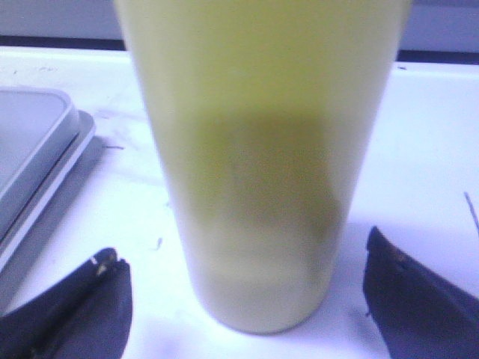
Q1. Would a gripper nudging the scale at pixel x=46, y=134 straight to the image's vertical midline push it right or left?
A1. right

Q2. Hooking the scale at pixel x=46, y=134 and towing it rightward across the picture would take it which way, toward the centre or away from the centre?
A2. toward the centre

